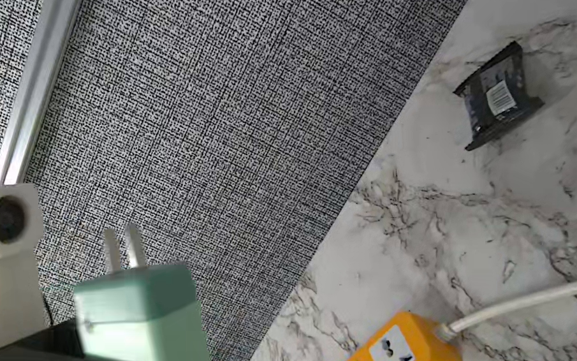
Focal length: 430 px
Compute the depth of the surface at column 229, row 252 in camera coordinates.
62.0 cm.
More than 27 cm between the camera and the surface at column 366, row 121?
Yep.
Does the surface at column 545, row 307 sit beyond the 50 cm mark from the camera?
Nope.
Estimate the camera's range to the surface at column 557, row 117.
40.9 cm.
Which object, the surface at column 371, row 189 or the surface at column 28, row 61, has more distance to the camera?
The surface at column 371, row 189.
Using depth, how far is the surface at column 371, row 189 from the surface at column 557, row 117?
18.2 cm.
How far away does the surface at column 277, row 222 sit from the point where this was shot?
63.3 cm.
